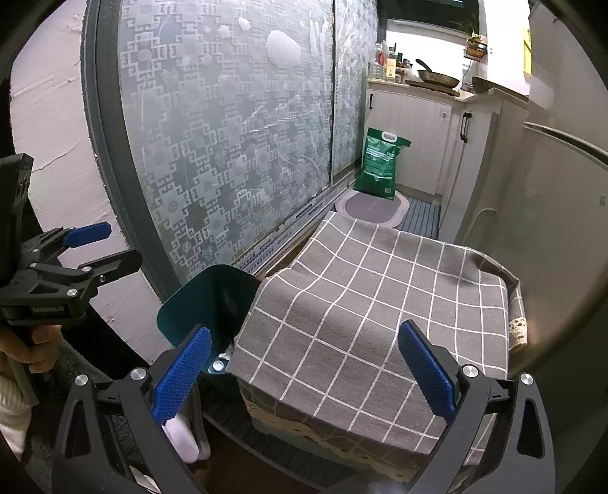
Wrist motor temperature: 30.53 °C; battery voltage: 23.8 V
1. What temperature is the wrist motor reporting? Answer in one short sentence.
The wrist motor is reporting 30.53 °C.
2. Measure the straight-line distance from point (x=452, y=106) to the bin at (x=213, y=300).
approx. 147.5 cm
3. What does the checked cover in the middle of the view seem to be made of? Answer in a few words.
Woven fabric
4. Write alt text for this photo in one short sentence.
A robot gripper's view of a cloth-covered surface beside a patterned glass panel, with a kitchen counter in the background.
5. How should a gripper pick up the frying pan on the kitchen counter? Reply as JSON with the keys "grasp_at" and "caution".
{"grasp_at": "the handle", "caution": "keep it level and lift slowly, as it may be hot or have something in it"}
